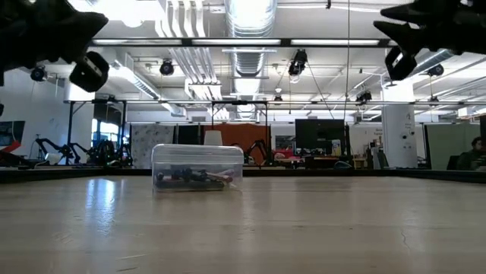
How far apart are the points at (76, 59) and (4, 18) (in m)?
0.134
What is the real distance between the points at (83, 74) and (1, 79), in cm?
12.6
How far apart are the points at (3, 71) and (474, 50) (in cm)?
73.6
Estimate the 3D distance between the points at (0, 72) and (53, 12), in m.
0.147
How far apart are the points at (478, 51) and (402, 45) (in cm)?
12.1
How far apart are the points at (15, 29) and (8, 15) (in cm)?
6.8
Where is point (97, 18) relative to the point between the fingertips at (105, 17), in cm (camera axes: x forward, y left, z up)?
-0.8, 0.6, -0.5
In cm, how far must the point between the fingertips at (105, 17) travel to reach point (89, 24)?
2.3
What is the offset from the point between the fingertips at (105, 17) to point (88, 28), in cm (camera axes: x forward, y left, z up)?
0.1, 2.3, -1.4
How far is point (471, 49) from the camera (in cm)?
38.8
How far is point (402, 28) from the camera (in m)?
0.395
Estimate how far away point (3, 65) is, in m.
0.363
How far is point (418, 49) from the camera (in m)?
0.401
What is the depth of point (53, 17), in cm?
33.3
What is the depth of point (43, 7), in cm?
32.1
